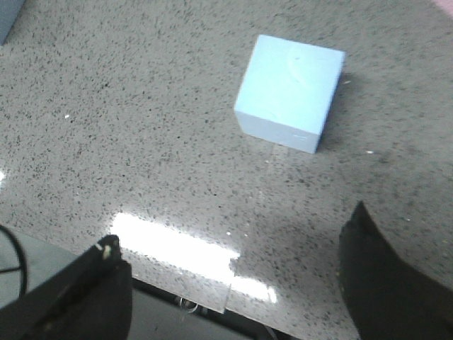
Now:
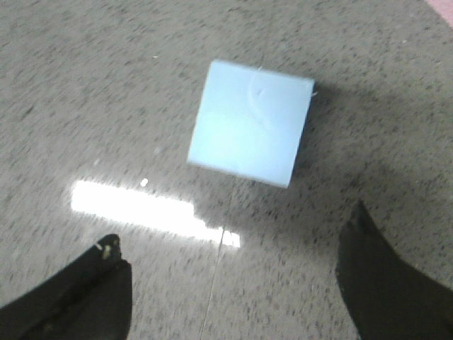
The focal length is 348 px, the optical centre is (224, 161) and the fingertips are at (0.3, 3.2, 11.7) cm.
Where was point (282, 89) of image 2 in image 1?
[316, 57]
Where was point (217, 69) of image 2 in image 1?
[263, 40]
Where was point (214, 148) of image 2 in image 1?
[257, 101]
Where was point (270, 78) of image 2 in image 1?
[307, 48]
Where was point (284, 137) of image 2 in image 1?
[317, 94]
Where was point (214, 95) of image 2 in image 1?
[260, 57]
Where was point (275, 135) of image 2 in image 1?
[309, 93]
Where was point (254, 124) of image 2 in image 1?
[291, 83]
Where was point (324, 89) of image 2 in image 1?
[356, 78]
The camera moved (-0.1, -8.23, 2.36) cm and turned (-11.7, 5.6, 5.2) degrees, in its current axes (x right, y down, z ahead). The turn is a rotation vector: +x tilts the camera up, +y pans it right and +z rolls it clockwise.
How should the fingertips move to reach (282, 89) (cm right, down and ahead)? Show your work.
Match in image 1: (316, 57)
Lens distortion: small
With the camera's turn undone = (316, 57) rotated by (11.7, -5.6, -5.2) degrees = (273, -31)
Disparity in y = -31 − 89 = -120 px
Pixels from centre = -31 − 161 = -192 px
Depth = (focal length × move down − pixels from centre × move ahead) / disparity = (348 × (-8.23) − (-192) × 2.36) / (-120) = (-2864.04 − (-453.12)) / (-120) = -2410.92 / (-120) = 20.1 cm
Right of the camera = (x − centre x) × depth / focal length = (282 − 224) × 20.1 / 348 = 3.4 cm
Down from the camera = (y − centre y) × depth / focal length = (89 − 161) × 20.1 / 348 = -4.2 cm
From the fingertips = (right, down, depth) − fingertips = (3.4, -4.2, 20.1) − (0.3, 3.2, 11.7) = (3.1, -7.4, 8.4) cm
Would closing now pinch that exact spot? no
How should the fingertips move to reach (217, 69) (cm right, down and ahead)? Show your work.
Match in image 1: (263, 40)
Lens distortion: small
With the camera's turn undone = (263, 40) rotated by (11.7, -5.6, -5.2) degrees = (215, -48)
Disparity in y = -48 − 69 = -117 px
Pixels from centre = -48 − 161 = -209 px
Depth = (focal length × move down − pixels from centre × move ahead) / disparity = (348 × (-8.23) − (-209) × 2.36) / (-117) = (-2864.04 − (-493.24)) / (-117) = -2370.8 / (-117) = 20.3 cm
Right of the camera = (x − centre x) × depth / focal length = (217 − 224) × 20.3 / 348 = -0.4 cm
Down from the camera = (y − centre y) × depth / focal length = (69 − 161) × 20.3 / 348 = -5.4 cm
From the fingertips = (right, down, depth) − fingertips = (-0.4, -5.4, 20.3) − (0.3, 3.2, 11.7) = (-0.7, -8.6, 8.6) cm
Would closing now pinch that exact spot? no
